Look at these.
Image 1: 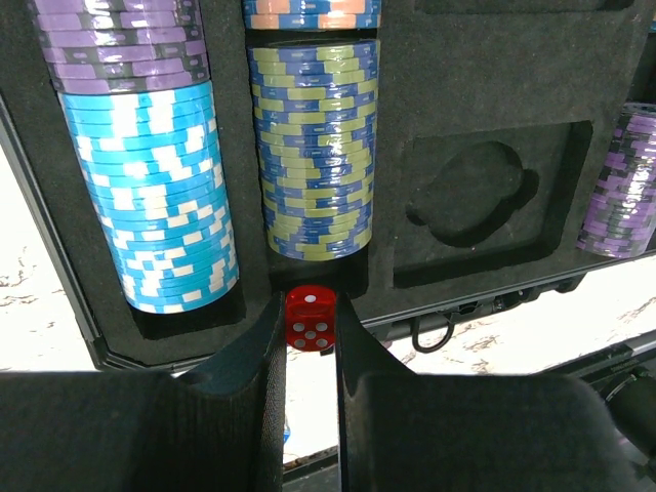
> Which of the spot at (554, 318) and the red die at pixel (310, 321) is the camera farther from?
spot at (554, 318)
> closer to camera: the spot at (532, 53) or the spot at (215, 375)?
spot at (215, 375)
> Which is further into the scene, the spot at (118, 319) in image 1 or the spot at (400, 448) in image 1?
spot at (118, 319) in image 1
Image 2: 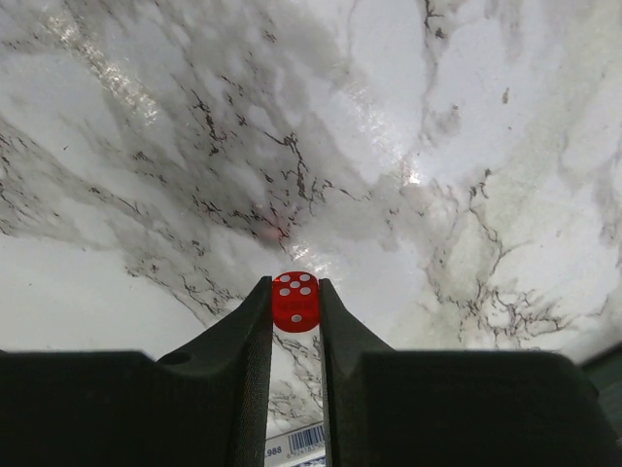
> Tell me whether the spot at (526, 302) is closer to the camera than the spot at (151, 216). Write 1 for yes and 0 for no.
0
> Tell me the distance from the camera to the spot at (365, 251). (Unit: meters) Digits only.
0.182
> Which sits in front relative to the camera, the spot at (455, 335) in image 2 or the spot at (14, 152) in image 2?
spot at (14, 152) in image 2
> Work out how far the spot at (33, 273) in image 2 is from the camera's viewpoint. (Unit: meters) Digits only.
0.152
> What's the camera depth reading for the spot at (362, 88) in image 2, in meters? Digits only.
0.141
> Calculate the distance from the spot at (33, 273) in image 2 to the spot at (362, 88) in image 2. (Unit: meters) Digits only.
0.150
